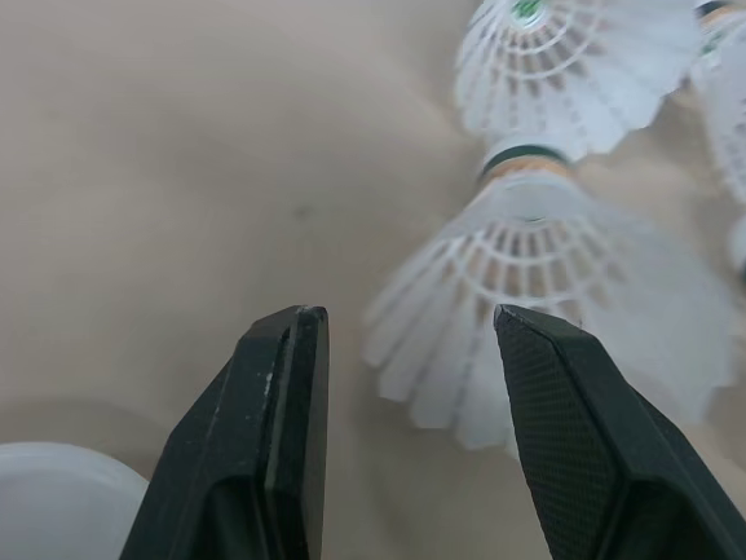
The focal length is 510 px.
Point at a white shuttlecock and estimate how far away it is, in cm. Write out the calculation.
Position in the image: (575, 49)
Endpoints: (458, 60), (693, 60)
Apparent size = 693 − 458 = 235 px
Physical size ≈ 7.0 cm
Depth = focal length × physical size / apparent size = 510 × 7.0 / 235 = 15.2 cm
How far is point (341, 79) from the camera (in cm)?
15.6
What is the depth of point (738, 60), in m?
0.17
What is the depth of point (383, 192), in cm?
13.8
